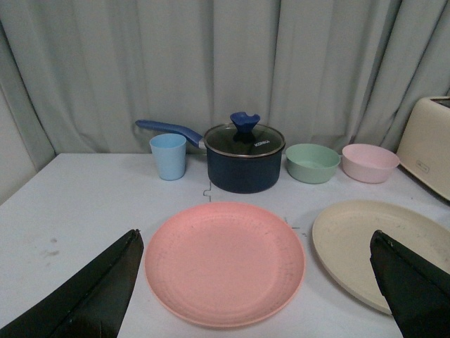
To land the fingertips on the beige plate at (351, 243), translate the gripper 19 cm right, 25 cm down and 25 cm forward.
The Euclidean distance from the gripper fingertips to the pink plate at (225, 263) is 33 cm.
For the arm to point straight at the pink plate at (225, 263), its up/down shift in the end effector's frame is 25 cm down.
